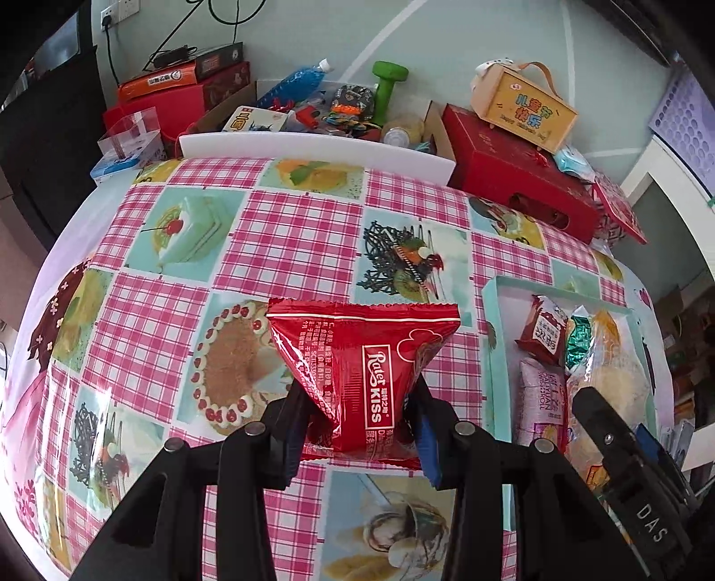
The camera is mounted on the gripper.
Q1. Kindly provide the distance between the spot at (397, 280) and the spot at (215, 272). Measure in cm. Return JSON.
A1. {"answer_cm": 17.1}

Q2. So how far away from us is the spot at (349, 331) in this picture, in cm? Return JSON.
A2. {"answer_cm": 9.3}

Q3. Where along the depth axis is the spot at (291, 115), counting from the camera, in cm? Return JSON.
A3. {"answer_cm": 41.7}

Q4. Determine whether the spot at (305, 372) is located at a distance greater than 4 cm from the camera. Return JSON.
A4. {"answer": true}

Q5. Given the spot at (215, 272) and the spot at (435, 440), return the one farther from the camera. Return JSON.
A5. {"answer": "spot at (215, 272)"}

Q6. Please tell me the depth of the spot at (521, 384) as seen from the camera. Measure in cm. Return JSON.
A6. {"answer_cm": 20.2}

